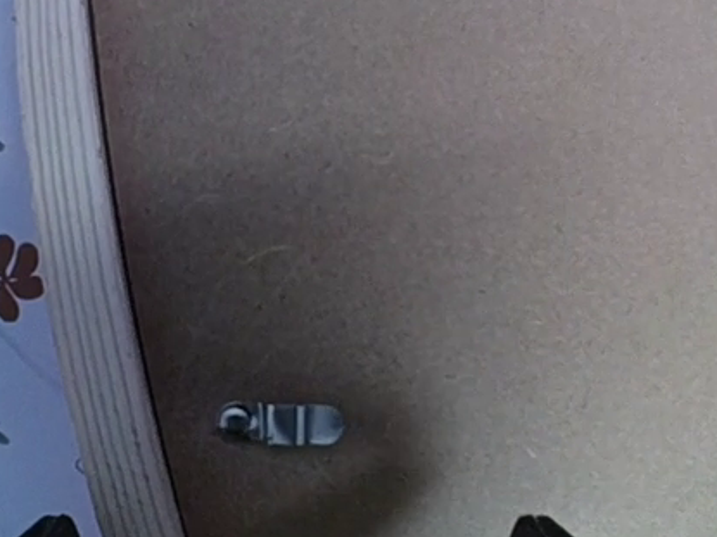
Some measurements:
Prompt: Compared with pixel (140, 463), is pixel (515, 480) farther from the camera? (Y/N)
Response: Y

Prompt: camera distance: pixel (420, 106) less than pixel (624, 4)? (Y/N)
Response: Y

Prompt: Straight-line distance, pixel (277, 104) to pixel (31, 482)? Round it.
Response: Approx. 4 in

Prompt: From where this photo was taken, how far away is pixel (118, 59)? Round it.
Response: Approx. 4 in

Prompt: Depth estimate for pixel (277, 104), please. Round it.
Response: Approx. 5 in

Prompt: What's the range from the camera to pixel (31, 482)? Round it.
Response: Approx. 4 in

